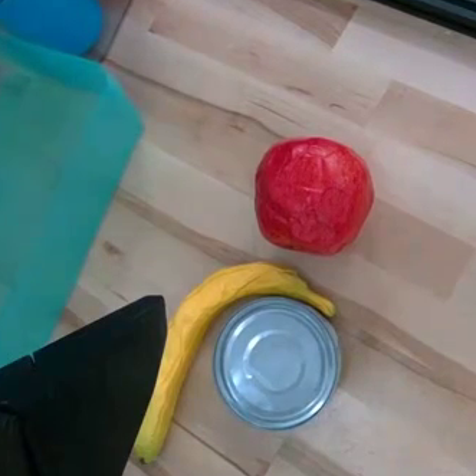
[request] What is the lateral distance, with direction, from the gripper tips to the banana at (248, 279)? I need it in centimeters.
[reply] left 4.0
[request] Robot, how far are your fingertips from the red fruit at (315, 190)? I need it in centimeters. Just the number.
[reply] 17.4
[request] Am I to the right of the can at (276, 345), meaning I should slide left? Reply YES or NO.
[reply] YES
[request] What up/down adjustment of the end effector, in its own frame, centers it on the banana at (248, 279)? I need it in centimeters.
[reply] down 8.1
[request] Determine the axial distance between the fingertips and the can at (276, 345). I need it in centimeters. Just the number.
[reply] 17.3
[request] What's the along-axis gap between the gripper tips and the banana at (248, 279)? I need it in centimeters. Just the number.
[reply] 19.8
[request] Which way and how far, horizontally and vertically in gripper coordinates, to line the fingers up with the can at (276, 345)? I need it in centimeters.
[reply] left 2.0 and down 11.8
